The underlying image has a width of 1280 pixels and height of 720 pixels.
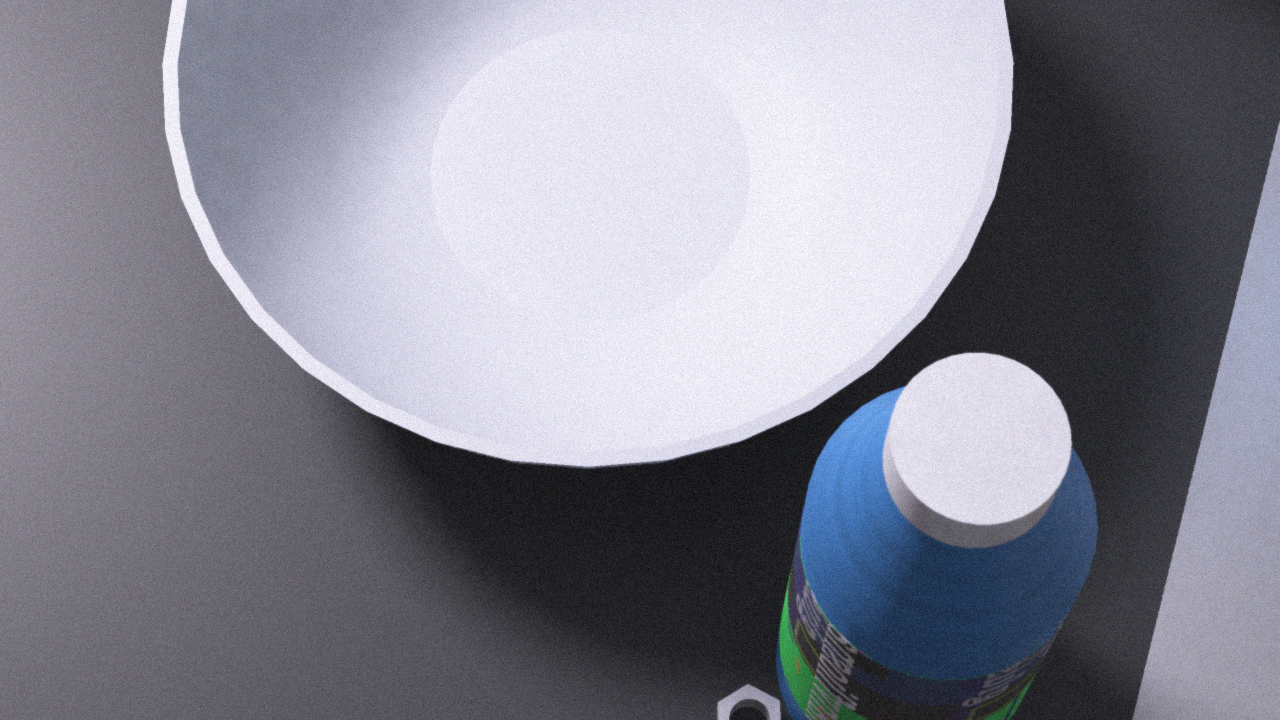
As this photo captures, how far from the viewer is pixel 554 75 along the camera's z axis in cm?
65.6

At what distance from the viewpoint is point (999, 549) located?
1.613 feet

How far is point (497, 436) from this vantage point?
0.590 m

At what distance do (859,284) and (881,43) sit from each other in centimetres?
5.7

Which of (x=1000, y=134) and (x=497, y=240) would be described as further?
(x=497, y=240)

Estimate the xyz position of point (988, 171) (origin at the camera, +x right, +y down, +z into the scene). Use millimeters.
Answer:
(71, -38, 589)

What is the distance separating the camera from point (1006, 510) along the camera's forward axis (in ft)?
1.557

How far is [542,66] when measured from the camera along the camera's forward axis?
25.86 inches

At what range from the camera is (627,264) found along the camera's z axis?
2.100 feet

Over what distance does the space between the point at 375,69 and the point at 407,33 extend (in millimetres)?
12

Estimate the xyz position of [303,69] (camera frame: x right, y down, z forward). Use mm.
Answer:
(-74, -64, 636)

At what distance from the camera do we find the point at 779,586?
61.8cm

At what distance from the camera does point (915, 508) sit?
0.480 m

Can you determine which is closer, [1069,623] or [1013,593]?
[1013,593]

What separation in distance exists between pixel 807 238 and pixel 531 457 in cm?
10.2

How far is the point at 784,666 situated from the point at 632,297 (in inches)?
3.68

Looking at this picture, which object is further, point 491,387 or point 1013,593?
point 491,387
